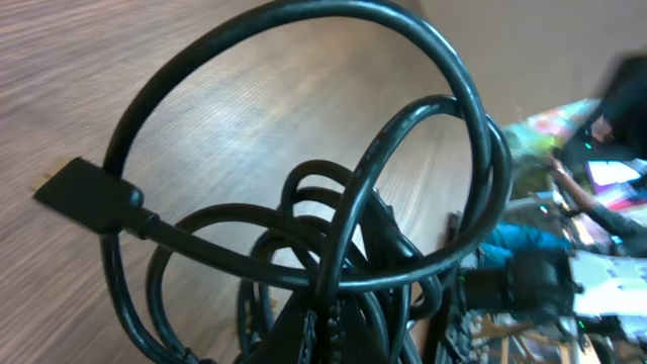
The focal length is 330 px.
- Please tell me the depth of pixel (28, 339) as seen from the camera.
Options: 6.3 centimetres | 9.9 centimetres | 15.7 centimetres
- 15.7 centimetres
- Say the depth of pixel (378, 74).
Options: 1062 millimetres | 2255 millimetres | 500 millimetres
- 500 millimetres
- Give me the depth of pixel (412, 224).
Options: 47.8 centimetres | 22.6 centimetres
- 47.8 centimetres
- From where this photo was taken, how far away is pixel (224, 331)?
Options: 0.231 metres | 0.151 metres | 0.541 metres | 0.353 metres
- 0.231 metres
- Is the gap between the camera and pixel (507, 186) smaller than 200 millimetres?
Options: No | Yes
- Yes
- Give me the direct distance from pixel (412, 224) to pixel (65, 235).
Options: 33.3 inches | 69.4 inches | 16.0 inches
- 16.0 inches
